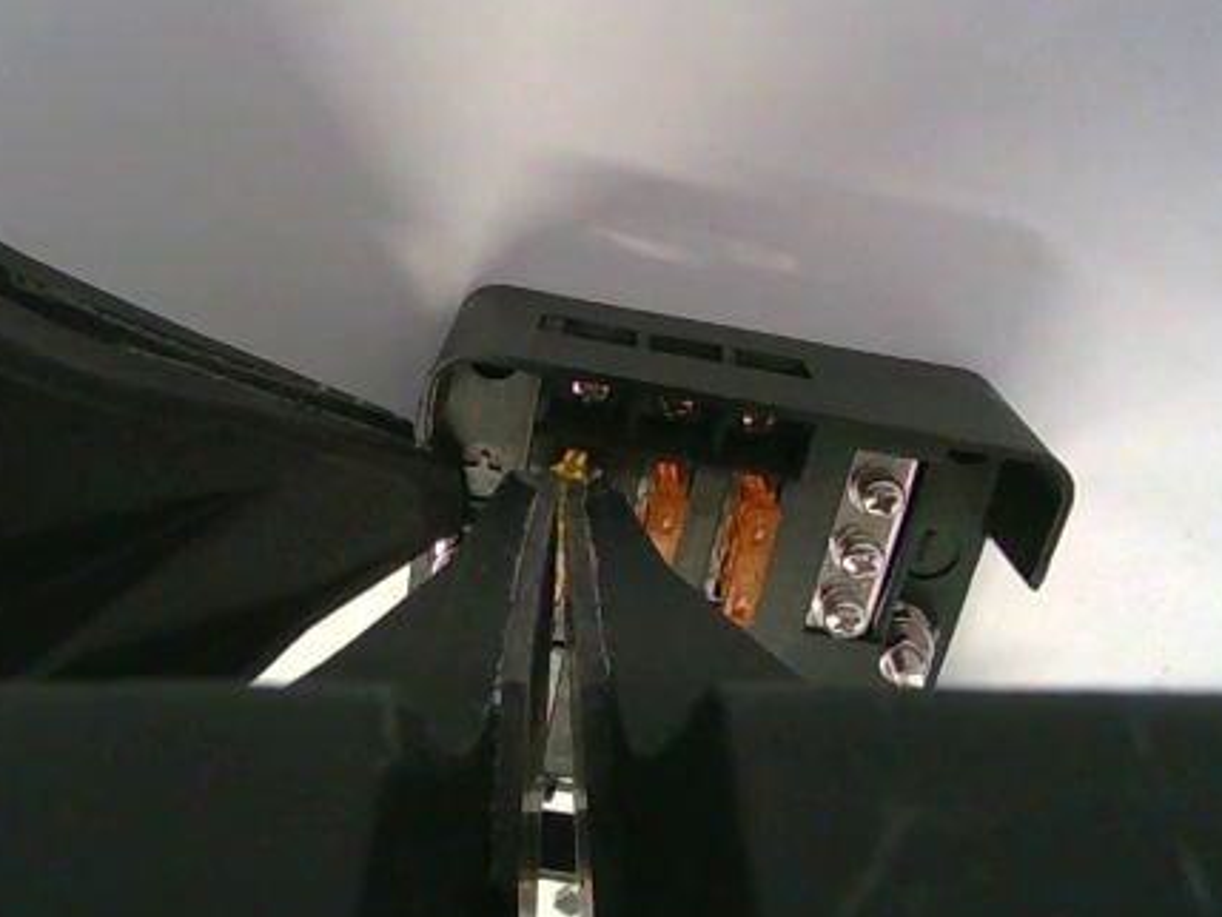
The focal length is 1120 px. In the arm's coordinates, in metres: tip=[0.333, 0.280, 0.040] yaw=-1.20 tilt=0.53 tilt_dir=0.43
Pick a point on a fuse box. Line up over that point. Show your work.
Fuse box: pixel (744, 371)
Spot straight below the gripper: (553, 406)
Offset right in the image ≈ 0.028 m
Offset up in the image ≈ 0.015 m
Image right, in the arm's axes = (cos(yaw), sin(yaw)) = (cos(-1.20), sin(-1.20)) = (0.362, -0.932)
Image up, in the arm's axes = (-sin(yaw), cos(yaw)) = (0.932, 0.362)
Move = offset right · image right + offset up · image up = 0.028 · (0.362, -0.932) + 0.015 · (0.932, 0.362) = (0.024, -0.021) m
Goal = tip + move = (0.333, 0.280) + (0.024, -0.021) = (0.357, 0.259) m
Distance to move = √(0.024² + (-0.021)²) = 0.032 m
Already lined up (within 0.02 m)? 0.032 ≥ 0.02, so no
